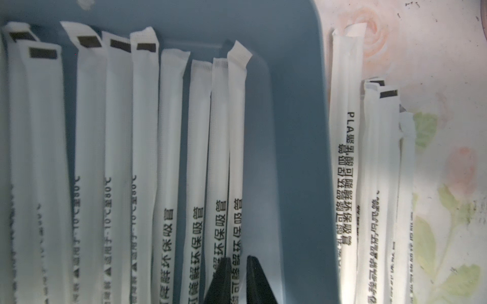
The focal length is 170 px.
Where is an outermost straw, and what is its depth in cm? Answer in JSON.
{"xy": [235, 157], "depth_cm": 9.8}
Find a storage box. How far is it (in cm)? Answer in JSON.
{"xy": [289, 132], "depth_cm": 9.6}
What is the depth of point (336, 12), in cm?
12.5
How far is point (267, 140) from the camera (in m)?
0.108
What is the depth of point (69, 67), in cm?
8.6
